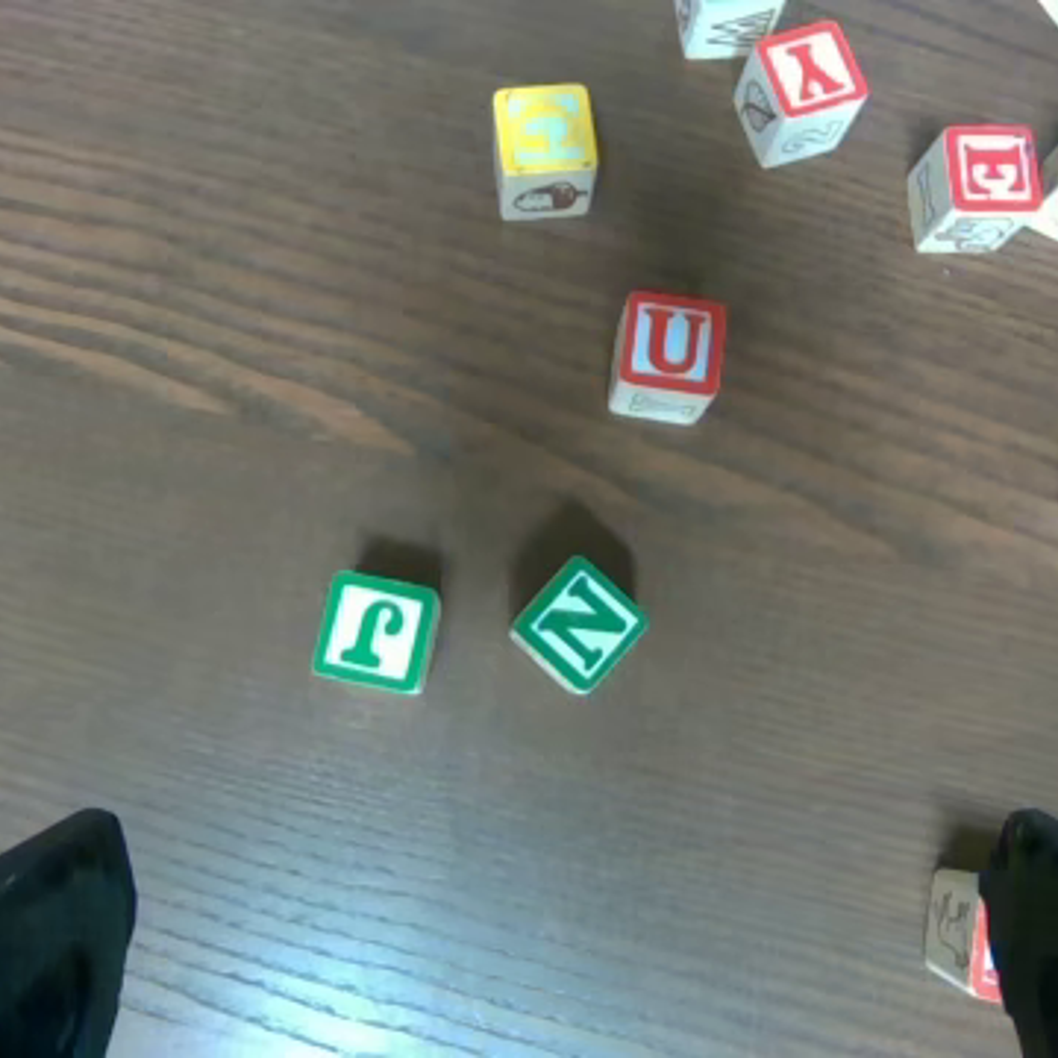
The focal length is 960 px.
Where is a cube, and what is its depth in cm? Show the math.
Position in the image: (539, 116)
Edges: (499, 154), (596, 150)
Apparent size = √((596 − 499)² + (154 − 150)²) = 97 px
Actual size ≈ 3.0 cm
Distance = focal length × actual size / apparent size = 960 × 3.0 / 97 = 29.7 cm
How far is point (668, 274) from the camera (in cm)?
32.6
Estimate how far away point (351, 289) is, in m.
0.318
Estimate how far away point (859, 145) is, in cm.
33.8
